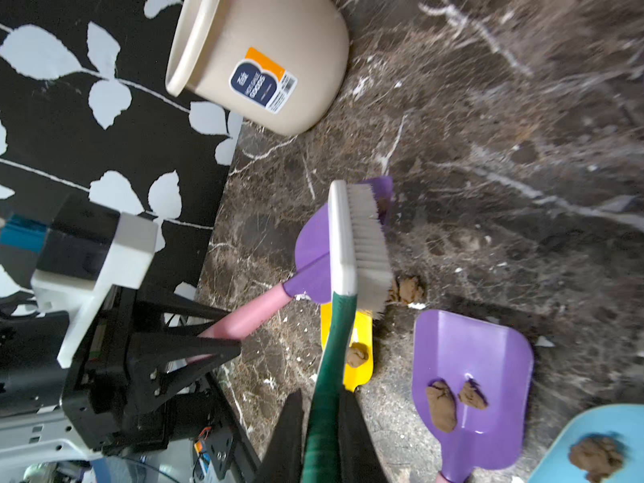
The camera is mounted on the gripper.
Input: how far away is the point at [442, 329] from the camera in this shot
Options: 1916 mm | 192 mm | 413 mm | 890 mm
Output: 192 mm
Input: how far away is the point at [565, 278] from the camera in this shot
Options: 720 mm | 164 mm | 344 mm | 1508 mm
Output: 164 mm
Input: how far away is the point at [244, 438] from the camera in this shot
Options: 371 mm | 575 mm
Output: 371 mm
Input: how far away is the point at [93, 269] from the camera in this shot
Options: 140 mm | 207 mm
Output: 140 mm
